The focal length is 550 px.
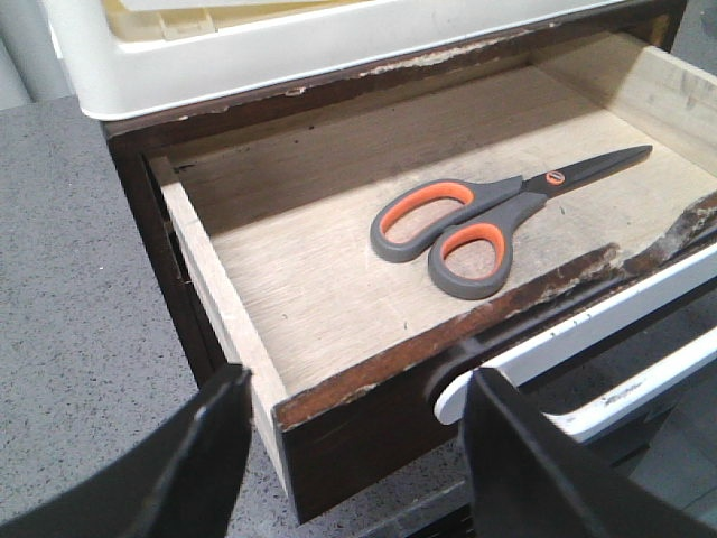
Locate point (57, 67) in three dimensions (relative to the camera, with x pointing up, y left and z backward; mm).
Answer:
(215, 362, -670)

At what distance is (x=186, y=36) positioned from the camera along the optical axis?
22.9 cm

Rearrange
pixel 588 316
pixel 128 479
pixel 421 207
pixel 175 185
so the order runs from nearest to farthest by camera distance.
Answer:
pixel 128 479
pixel 588 316
pixel 175 185
pixel 421 207

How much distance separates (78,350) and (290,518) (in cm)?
20.3

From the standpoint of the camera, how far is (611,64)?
1.271ft

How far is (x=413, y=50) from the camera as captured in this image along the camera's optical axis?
0.278m

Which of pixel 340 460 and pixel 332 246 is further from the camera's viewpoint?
pixel 332 246

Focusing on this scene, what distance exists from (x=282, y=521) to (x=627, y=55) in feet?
1.201

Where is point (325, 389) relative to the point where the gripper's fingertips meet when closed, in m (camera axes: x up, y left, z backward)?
(-0.009, 0.009, -0.045)

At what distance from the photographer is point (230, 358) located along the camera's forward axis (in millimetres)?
227

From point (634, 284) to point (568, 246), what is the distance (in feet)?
0.289

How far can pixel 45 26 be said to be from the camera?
2.085 ft

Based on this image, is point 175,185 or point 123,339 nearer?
point 175,185

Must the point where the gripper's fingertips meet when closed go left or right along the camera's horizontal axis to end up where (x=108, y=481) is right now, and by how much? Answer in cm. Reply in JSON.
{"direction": "left", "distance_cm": 3.1}

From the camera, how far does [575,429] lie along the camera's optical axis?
0.605ft

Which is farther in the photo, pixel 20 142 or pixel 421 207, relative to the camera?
pixel 20 142

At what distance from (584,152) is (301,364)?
9.40 inches

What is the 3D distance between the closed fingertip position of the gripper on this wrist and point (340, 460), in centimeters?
7.7

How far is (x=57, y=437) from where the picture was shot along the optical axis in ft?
1.170

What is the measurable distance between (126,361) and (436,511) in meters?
0.235

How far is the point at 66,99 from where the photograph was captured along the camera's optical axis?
0.679m

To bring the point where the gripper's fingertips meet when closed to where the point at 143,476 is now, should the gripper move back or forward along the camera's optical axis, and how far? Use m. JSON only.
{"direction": "back", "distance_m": 0.046}

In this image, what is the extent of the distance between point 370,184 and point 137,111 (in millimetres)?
147

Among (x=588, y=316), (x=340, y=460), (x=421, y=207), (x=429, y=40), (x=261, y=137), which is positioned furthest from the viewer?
(x=261, y=137)

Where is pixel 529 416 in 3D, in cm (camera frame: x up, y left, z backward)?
(-2.8, -2.8, -9.1)

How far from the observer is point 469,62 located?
0.290m

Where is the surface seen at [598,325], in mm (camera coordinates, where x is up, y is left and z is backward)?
(-31, -94, -217)
